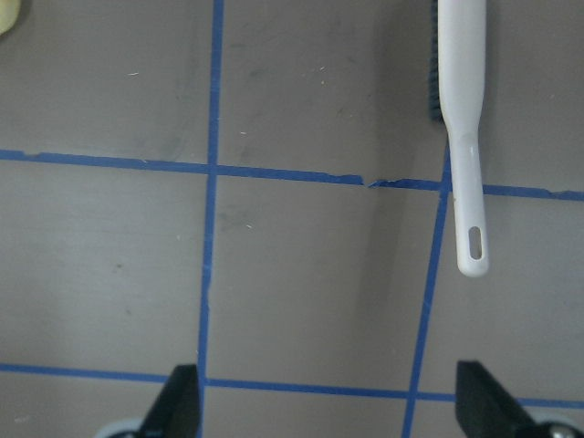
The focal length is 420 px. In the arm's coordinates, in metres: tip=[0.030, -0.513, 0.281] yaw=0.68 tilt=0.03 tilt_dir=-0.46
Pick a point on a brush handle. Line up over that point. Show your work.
Brush handle: at (461, 17)
Going straight down, the gripper lands at: (304, 240)
Error right in the picture ≈ 0.133 m
Error up in the picture ≈ 0.197 m
Picture right, in the arm's axes = (cos(yaw), sin(yaw)) = (cos(0.68), sin(0.68)) = (0.778, 0.629)
Picture up, in the arm's axes = (-sin(yaw), cos(yaw)) = (-0.629, 0.778)
Move = error right · picture right + error up · picture up = 0.133 · (0.778, 0.629) + 0.197 · (-0.629, 0.778) = (-0.020, 0.237) m
Target = tip + move = (0.030, -0.513) + (-0.020, 0.237) = (0.010, -0.276) m
Length of the move = √((-0.020)² + 0.237²) = 0.238 m
Lined up to begin with (within 0.02 m)? 0.238 ≥ 0.02, so no
